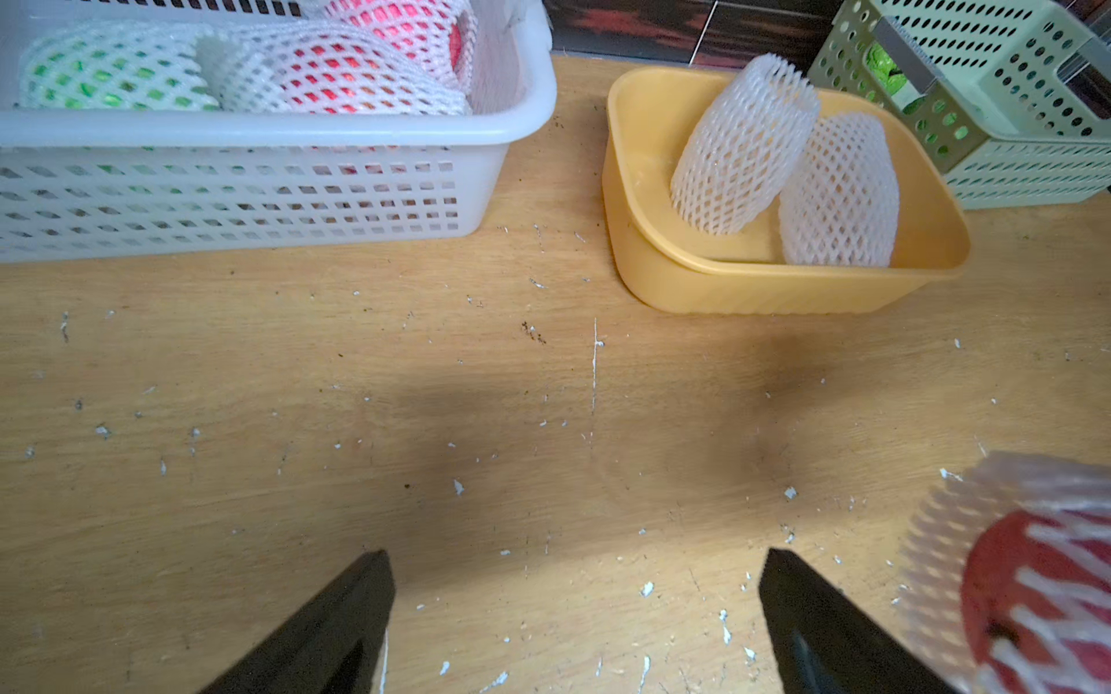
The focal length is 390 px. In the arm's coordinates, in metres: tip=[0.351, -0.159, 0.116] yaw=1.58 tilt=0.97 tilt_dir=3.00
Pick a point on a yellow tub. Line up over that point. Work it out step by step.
Yellow tub: at (751, 288)
Going straight down, the gripper lands at: (523, 571)
Gap right in the image ~ 0.120 m
Gap up in the image ~ 0.136 m
Image right, in the arm's axes = (cos(yaw), sin(yaw)) = (cos(1.58), sin(1.58)) = (-0.009, 1.000)
Image up, in the arm's axes = (-sin(yaw), cos(yaw)) = (-1.000, -0.009)
Move = gap right * image right + gap up * image up = 0.120 * (-0.009, 1.000) + 0.136 * (-1.000, -0.009) = (-0.137, 0.119) m
Target = tip + move = (0.351, -0.159) + (-0.137, 0.119) = (0.214, -0.040) m
Length of the move = sqrt((-0.137)**2 + 0.119**2) = 0.181 m
Lined up before the move (within 0.02 m)? 0.181 >= 0.02, so no
